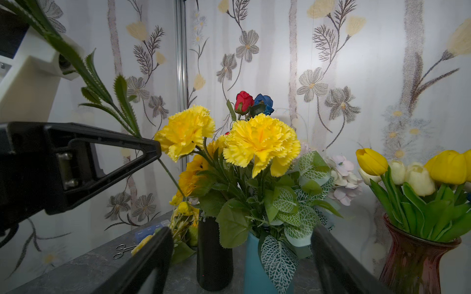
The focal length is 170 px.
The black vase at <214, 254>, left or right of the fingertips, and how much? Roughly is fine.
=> Laterally, the black vase at <214, 254> lies away from the gripper tips by 60 millimeters left.
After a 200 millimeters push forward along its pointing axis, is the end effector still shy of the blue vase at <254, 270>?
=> No
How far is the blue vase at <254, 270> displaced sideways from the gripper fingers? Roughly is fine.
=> The TCP must translate sideways to align with the blue vase at <254, 270>, by 25 millimeters right.
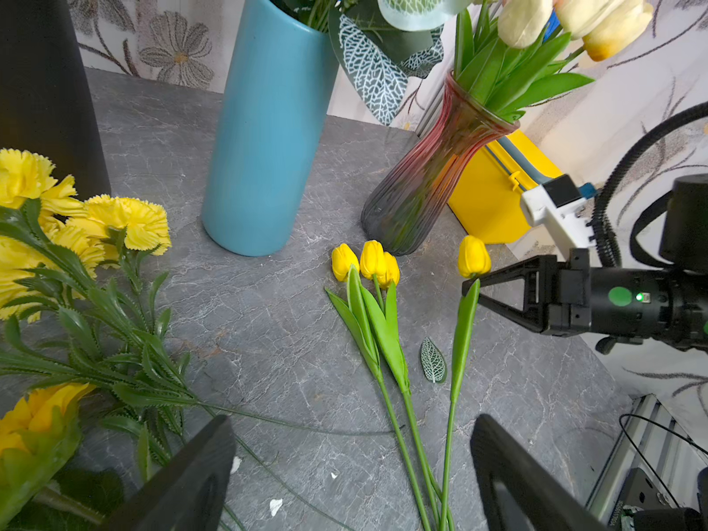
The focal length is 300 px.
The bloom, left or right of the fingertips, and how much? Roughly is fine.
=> Laterally, the bloom lies away from the gripper tips by 133 millimeters right.
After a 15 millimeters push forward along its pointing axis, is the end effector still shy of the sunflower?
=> Yes
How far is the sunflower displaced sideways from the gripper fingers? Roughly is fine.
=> The TCP must translate sideways to align with the sunflower, by 156 millimeters left.
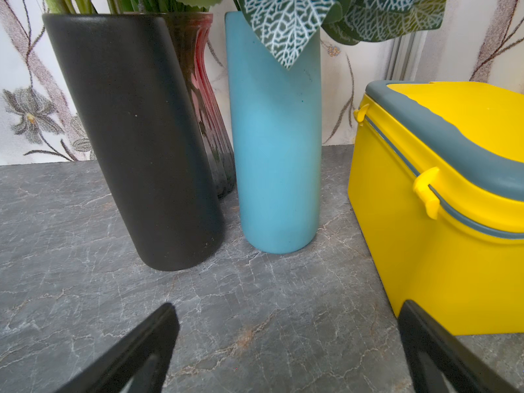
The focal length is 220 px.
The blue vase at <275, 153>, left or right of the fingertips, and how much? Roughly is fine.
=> Laterally, the blue vase at <275, 153> lies away from the gripper tips by 9 millimeters left.
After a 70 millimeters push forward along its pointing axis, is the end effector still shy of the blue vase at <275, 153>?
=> Yes
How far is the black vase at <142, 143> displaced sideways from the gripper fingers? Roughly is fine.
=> The TCP must translate sideways to align with the black vase at <142, 143>, by 113 millimeters left.
